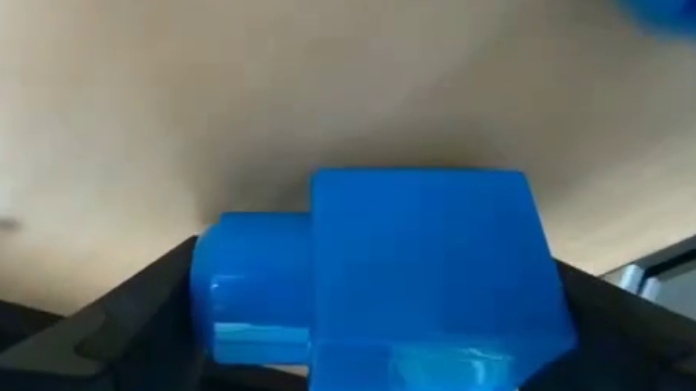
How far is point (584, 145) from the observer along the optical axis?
9.4 cm

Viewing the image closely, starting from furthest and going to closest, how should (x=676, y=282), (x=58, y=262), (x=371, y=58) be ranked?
(x=676, y=282)
(x=58, y=262)
(x=371, y=58)

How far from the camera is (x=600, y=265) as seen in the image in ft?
0.428

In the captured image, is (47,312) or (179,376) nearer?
(179,376)

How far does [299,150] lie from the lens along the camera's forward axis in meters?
0.088

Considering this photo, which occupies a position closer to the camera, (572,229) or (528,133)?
(528,133)

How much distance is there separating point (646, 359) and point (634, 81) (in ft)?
0.141

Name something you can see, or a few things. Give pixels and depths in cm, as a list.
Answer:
- blue block (421, 276): 7.6 cm

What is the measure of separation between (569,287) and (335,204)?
3.8 centimetres

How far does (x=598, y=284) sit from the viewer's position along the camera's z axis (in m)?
0.082

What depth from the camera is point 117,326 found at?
6.4 centimetres

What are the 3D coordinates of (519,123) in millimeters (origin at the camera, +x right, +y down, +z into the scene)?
(29, -12, 88)

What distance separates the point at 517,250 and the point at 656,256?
0.069m

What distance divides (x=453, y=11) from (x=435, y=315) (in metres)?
0.042

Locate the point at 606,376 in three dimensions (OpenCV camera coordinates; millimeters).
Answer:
(34, 24, 70)

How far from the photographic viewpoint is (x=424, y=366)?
76 millimetres

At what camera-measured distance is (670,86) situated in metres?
0.084

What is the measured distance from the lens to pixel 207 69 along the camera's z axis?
0.237ft
